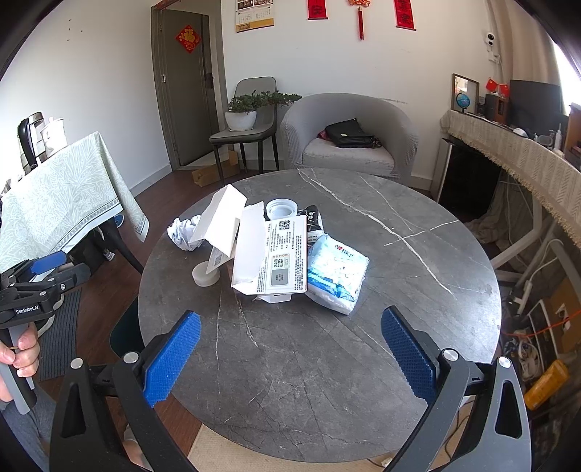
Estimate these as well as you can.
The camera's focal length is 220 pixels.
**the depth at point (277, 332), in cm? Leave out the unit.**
18.2

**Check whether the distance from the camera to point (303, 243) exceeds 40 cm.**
no

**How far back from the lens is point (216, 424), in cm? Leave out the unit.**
11.8

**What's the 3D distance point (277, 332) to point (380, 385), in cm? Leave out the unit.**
9.8

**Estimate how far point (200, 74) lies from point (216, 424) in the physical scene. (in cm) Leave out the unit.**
305.7

